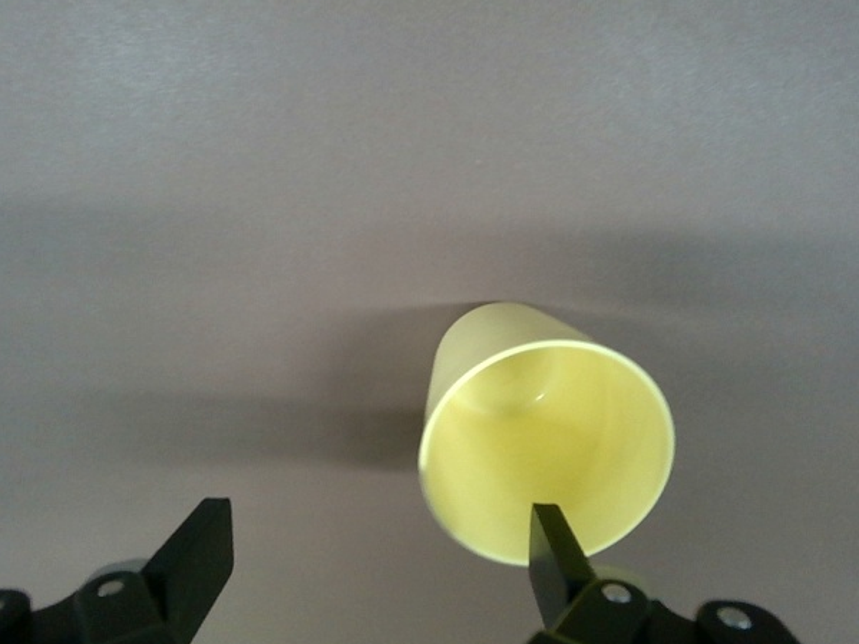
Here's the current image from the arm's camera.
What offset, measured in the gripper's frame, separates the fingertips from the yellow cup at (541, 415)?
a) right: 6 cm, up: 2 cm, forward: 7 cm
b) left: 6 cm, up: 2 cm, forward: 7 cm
a
